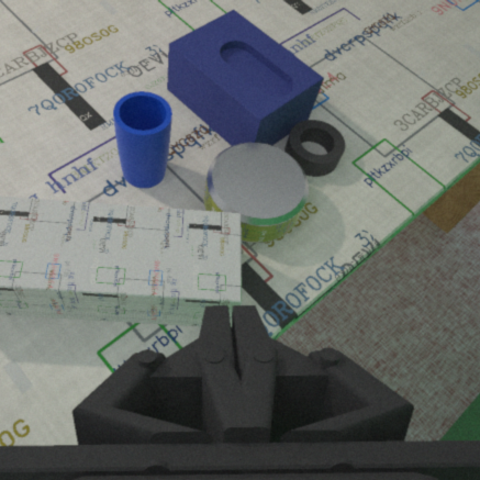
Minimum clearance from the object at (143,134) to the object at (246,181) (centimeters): 3.6
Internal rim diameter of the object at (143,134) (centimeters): 3.6
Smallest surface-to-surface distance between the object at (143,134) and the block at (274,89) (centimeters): 6.0
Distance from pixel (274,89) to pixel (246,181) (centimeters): 10.0
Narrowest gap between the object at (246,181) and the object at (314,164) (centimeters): 1.6
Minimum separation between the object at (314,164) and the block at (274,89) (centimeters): 0.5
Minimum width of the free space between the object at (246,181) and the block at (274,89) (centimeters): 0.4
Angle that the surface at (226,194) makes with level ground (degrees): 1
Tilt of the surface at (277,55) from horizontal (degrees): 0
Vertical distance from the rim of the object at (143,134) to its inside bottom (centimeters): 6.9
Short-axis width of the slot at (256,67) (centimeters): 3.4
